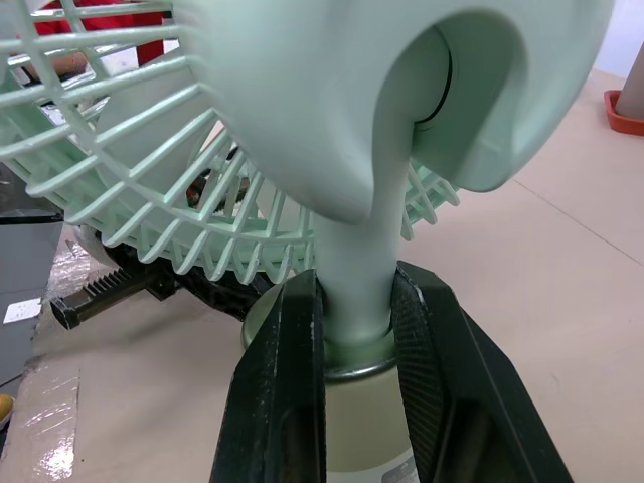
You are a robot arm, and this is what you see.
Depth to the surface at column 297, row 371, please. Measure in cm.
About 6.2 centimeters.
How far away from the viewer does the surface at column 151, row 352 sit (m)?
About 0.219 meters.
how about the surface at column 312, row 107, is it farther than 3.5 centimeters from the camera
Yes.
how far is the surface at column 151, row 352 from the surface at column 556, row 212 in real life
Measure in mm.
About 310 millimeters.
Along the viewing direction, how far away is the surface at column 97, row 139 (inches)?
About 2.7 inches.
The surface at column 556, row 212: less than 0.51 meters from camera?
Yes.
